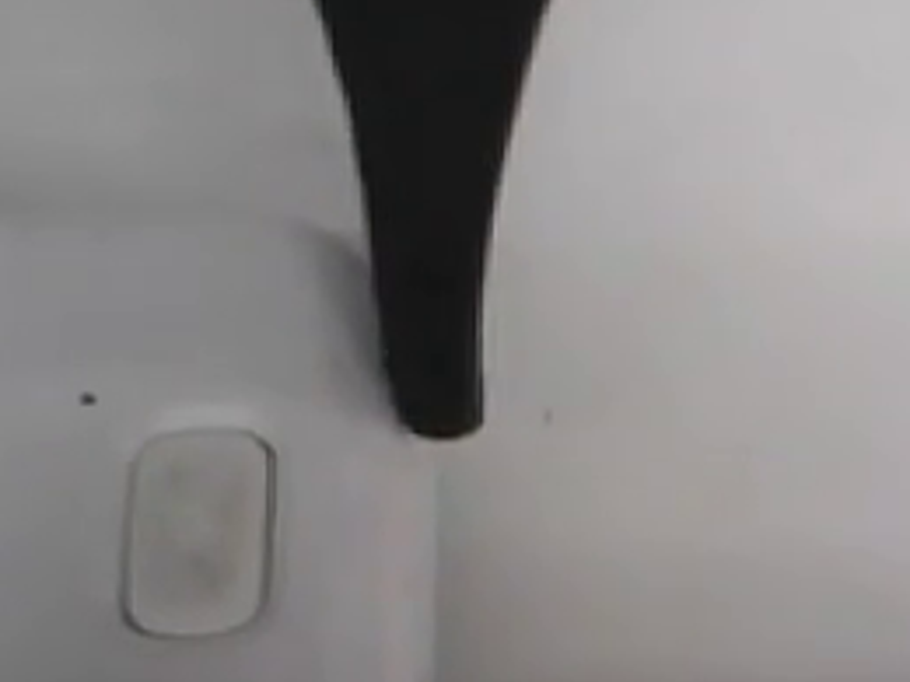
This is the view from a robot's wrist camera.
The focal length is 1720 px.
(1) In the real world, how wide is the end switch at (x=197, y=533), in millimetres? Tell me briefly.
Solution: A gripper closing on the end switch at (x=197, y=533) needs an opening of about 11 millimetres.
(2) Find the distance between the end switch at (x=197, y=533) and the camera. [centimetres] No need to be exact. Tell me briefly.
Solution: The depth of the end switch at (x=197, y=533) is 13 centimetres.
